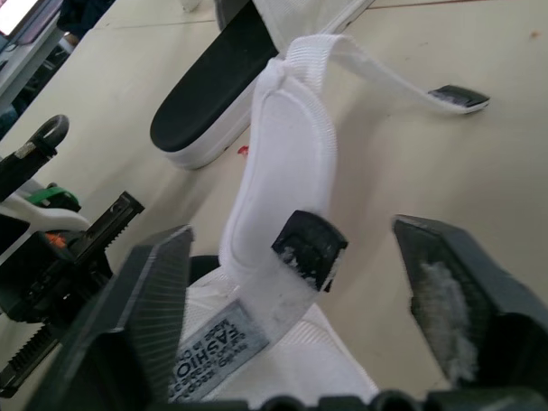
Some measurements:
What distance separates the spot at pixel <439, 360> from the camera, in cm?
around 7.7 cm

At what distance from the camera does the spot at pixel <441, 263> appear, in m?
around 0.076 m

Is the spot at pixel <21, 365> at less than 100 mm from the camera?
no

